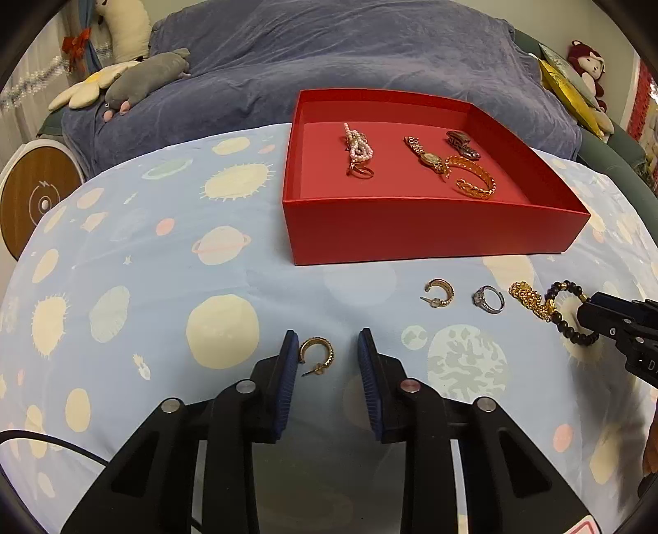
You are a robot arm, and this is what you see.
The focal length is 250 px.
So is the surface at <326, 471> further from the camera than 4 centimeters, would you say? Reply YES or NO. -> YES
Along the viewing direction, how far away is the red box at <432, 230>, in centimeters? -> 13.5 centimeters from the camera.
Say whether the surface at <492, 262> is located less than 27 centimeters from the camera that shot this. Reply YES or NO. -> YES
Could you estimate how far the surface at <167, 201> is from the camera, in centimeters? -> It's 20.3 centimeters away.
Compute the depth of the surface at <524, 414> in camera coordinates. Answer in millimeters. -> It's about 95 millimeters away.
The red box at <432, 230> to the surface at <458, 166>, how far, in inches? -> Looks like 6.0 inches.
